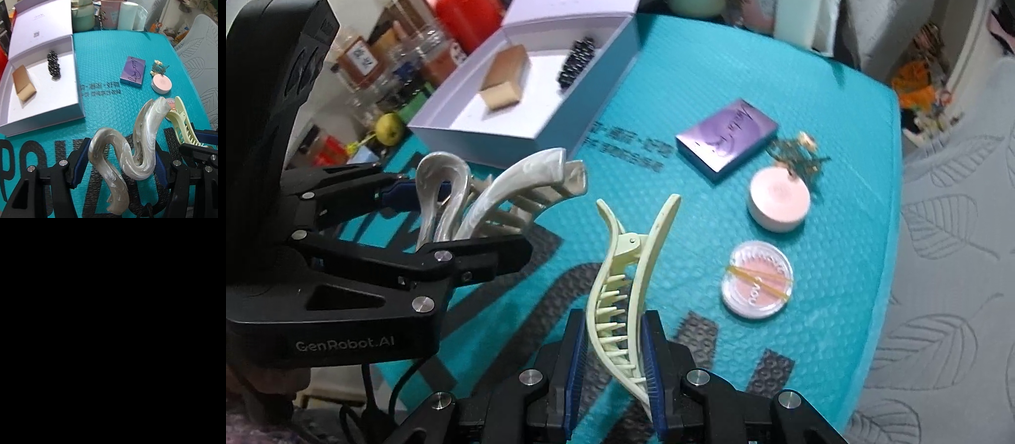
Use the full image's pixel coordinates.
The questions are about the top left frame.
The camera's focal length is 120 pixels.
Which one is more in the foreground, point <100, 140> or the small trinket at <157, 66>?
point <100, 140>
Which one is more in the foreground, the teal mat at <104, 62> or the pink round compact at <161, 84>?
pink round compact
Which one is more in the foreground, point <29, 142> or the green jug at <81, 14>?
point <29, 142>
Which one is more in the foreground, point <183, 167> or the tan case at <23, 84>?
point <183, 167>
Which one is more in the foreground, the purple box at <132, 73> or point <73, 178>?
point <73, 178>
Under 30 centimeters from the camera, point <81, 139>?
Yes.
